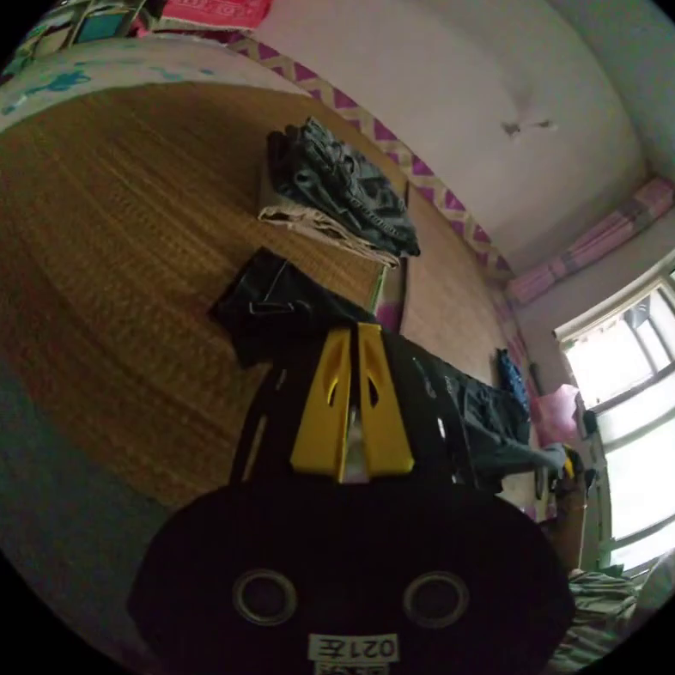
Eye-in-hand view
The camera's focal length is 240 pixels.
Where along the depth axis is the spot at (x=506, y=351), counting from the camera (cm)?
105.7 cm
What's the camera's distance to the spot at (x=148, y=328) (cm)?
25.3 cm
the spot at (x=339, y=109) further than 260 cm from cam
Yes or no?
no
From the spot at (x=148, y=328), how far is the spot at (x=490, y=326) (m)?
1.415 m
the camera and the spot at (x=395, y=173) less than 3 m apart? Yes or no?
yes
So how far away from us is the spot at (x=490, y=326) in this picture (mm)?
1166 mm
